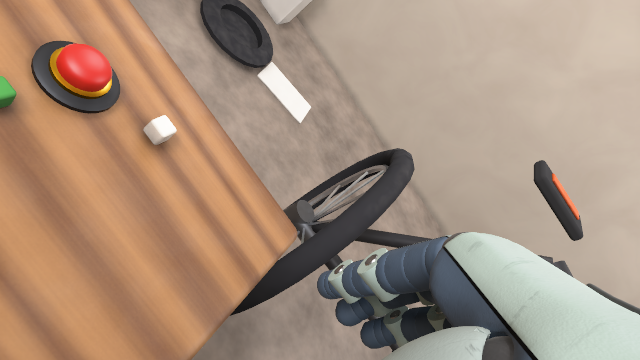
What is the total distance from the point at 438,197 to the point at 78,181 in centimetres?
250.8

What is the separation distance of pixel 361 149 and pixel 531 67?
0.947 meters

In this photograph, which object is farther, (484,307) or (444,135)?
(444,135)

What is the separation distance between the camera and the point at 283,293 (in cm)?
154.3

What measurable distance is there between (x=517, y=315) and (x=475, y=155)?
2539mm

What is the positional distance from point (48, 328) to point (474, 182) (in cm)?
250.0

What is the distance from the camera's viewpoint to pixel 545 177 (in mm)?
1185

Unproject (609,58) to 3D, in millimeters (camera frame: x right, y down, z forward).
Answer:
(1346, -565, 2023)

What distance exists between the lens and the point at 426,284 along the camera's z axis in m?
0.128

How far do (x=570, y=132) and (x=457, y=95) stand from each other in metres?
0.591

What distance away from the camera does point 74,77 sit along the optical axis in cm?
34.0

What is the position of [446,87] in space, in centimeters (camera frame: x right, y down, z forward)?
(69.1, -50.5, 237.7)

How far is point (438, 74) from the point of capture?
2.366 meters

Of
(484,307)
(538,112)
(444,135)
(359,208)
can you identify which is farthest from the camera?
(444,135)

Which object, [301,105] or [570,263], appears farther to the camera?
[570,263]

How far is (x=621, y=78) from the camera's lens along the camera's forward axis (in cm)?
203.6

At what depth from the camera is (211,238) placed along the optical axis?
394 mm

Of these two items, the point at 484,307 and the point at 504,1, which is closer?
the point at 484,307

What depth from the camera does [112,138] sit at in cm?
36.5

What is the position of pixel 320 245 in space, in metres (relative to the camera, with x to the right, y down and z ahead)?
(0.001, 0.135, 0.896)

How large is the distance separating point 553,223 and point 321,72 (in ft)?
5.116

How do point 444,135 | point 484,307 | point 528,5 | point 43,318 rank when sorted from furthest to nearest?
point 444,135, point 528,5, point 43,318, point 484,307

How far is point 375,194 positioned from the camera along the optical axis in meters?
0.954
